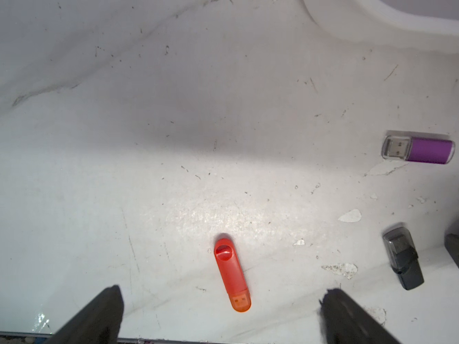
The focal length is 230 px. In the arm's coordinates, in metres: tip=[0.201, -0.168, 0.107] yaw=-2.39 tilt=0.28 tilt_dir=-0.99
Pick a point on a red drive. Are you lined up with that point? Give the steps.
Red drive: pixel (232, 273)
Where the gripper would land: (221, 213)
Gap right in the image ≈ 0.008 m
Gap up in the image ≈ -0.047 m
Image right, in the arm's axes = (cos(yaw), sin(yaw)) = (cos(-2.39), sin(-2.39)) = (-0.731, -0.683)
Image up, in the arm's axes = (-sin(yaw), cos(yaw)) = (0.683, -0.731)
Move = gap right * image right + gap up * image up = 0.008 * (-0.731, -0.683) + (-0.047) * (0.683, -0.731) = (-0.038, 0.029) m
Goal = tip + move = (0.201, -0.168) + (-0.038, 0.029) = (0.163, -0.139) m
Length of the move = sqrt((-0.038)^2 + 0.029^2) = 0.048 m
Lined up (within 0.02 m)? 0.048 >= 0.02, so no
